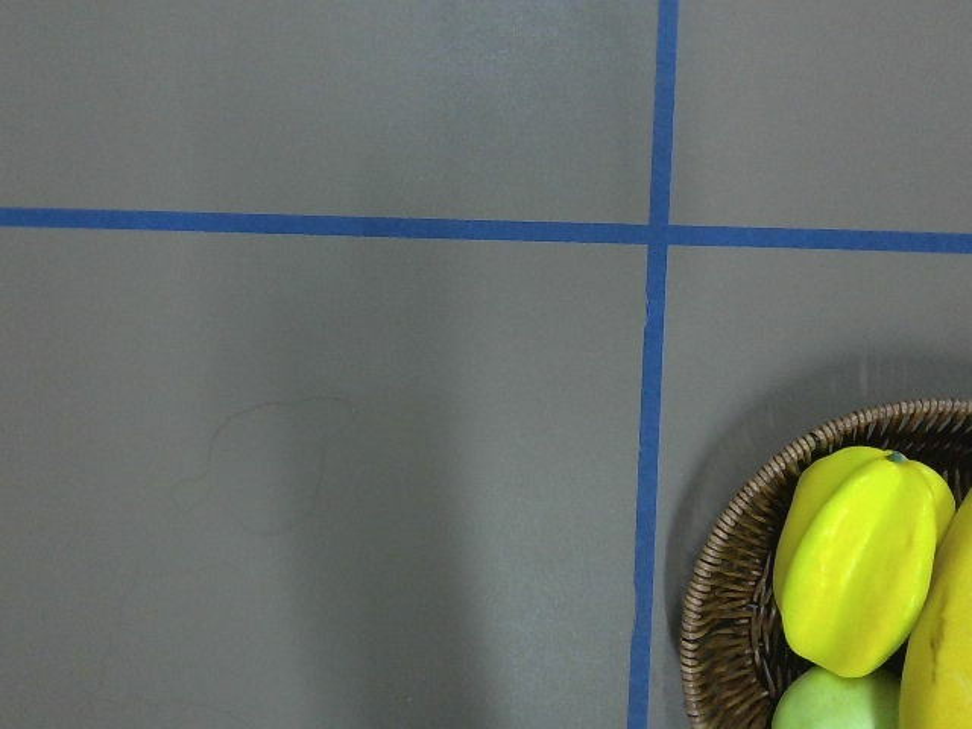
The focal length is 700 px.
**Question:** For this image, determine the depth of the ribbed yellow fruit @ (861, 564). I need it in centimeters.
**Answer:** The depth is 28.7 centimeters.

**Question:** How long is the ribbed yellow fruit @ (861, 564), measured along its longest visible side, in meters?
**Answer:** 0.097 meters end to end.

